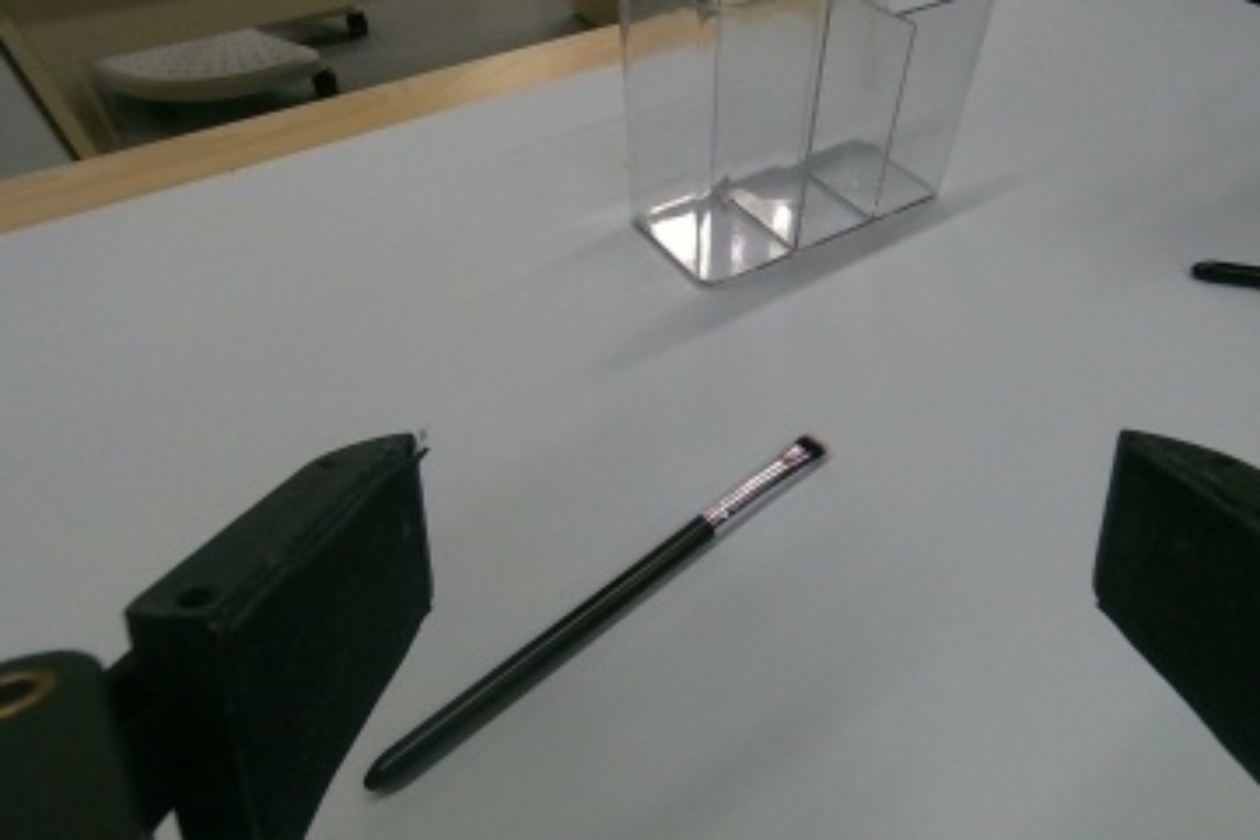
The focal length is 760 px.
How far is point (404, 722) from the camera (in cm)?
17.8
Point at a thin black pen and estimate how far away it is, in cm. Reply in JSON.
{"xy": [467, 712], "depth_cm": 17.7}
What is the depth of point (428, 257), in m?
0.303
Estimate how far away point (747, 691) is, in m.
0.185
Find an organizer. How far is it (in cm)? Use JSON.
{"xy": [792, 96], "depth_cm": 24.8}
